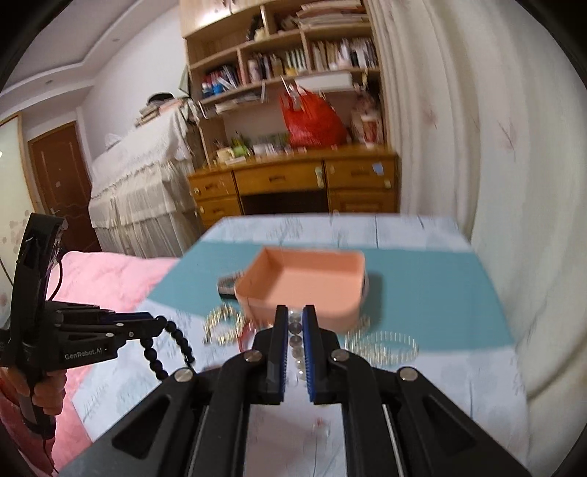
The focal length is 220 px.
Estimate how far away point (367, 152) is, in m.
0.95
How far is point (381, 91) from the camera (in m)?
0.95
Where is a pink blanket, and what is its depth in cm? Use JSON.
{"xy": [115, 282], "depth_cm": 69.6}
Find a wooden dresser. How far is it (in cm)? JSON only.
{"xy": [349, 178], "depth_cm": 99.2}
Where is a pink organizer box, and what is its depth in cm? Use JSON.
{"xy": [296, 279], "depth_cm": 38.0}
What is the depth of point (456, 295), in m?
0.28
